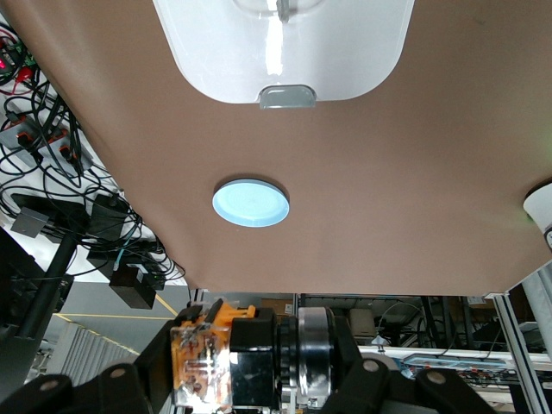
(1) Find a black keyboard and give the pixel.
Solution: This image doesn't seem to have a black keyboard in it.
(2) Which is farther out, the spot at pixel <365, 137> or the spot at pixel <340, 13>?
Solution: the spot at pixel <365, 137>
(3) How long would a straight line from the spot at pixel <120, 47> to the spot at pixel <423, 198> be? No need to be exact.
Solution: 678 mm
